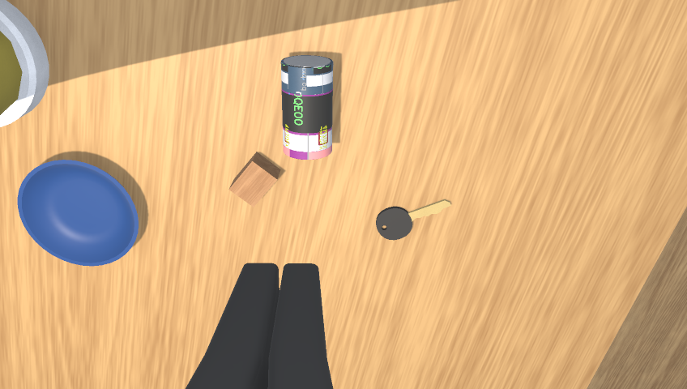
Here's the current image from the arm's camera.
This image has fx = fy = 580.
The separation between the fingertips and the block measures 30.4 cm.
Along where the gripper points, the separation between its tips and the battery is 26.5 cm.
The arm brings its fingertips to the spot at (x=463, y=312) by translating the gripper 10.8 cm right, 22.5 cm down and 29.5 cm forward.
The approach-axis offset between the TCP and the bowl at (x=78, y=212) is 30.1 cm.
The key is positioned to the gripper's right.
